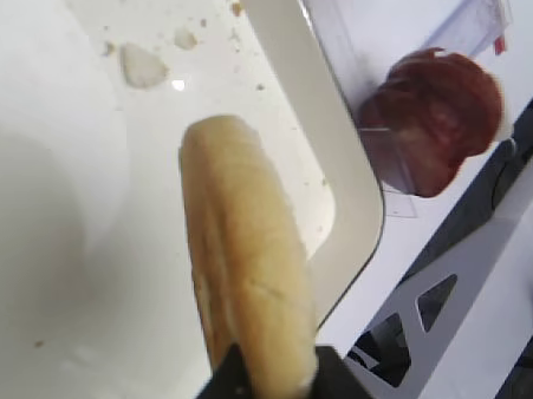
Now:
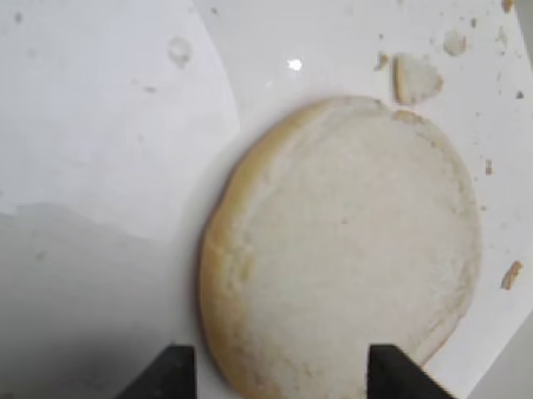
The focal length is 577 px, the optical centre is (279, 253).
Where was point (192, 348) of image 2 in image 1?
on the gripper
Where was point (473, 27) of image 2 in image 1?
[203, 27]
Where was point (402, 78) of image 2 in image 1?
[130, 64]
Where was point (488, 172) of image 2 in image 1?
hidden
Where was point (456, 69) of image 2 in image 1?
[190, 61]
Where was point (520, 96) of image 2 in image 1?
[261, 87]
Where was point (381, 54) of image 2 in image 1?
[107, 43]
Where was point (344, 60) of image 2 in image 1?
[68, 46]
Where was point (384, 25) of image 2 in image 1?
[108, 18]
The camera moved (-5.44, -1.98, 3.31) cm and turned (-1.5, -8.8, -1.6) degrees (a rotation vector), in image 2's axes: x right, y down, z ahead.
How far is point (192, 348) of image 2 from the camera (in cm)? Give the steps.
Match in image 1: it moves with the camera, so can't triangulate
Estimated depth: about 11.6 cm
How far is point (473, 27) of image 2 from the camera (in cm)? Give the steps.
Match in image 1: (203, 27)
Lens distortion: small
Without the rotation = (203, 27) rotated by (1.5, 8.8, 1.6) degrees = (298, 10)
Parallax in x = 298 - 473 = -175 px
Pixels from centre = 298 - 279 = 19 px
Depth = (focal length * move right - pixels from centre * move ahead) / parallax = (577 * (-5.44) - 19 * 3.31) / (-175) = (-3138.88 - 62.89) / (-175) = -3201.77 / (-175) = 18.3 cm
